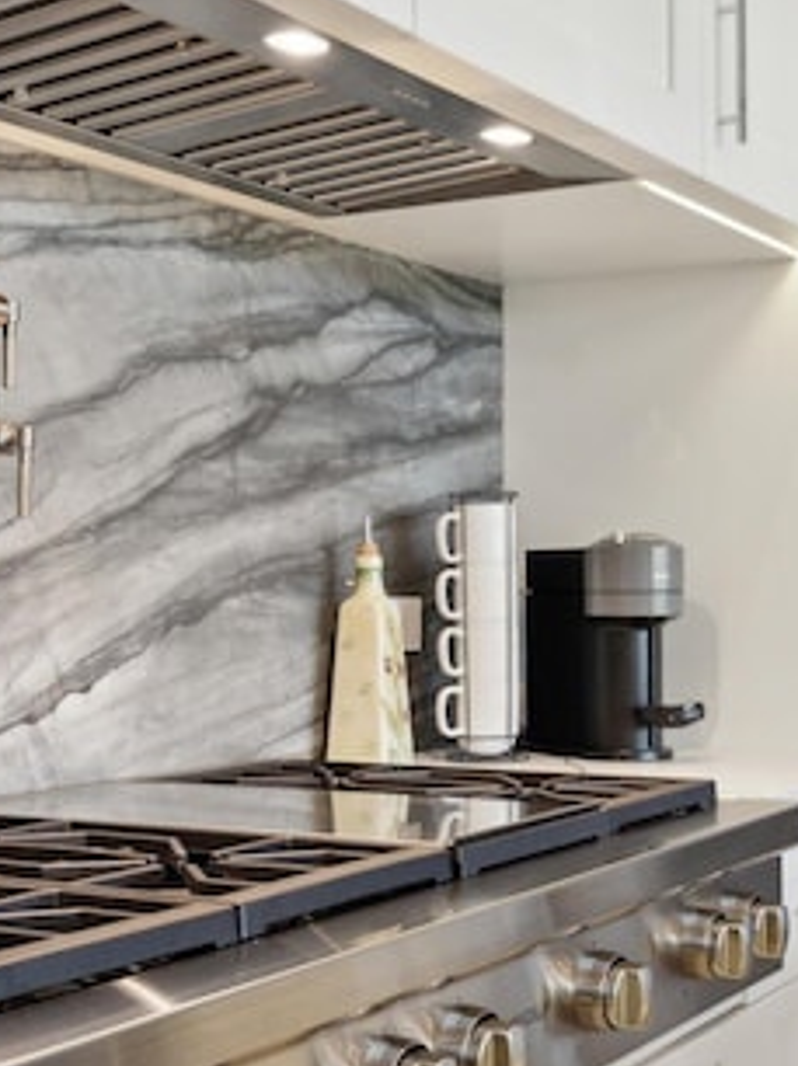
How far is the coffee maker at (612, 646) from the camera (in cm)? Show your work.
Edges: (613, 534), (612, 759)
Real size ≈ 29.2 cm
Size in pixels = √((613 − 612)² + (759 − 534)²) = 225 px
Focal length ≈ 1730 px
Distance from the camera = focal length × real size / size in pixels = 1730 × 29.2 / 225 = 224.5 cm
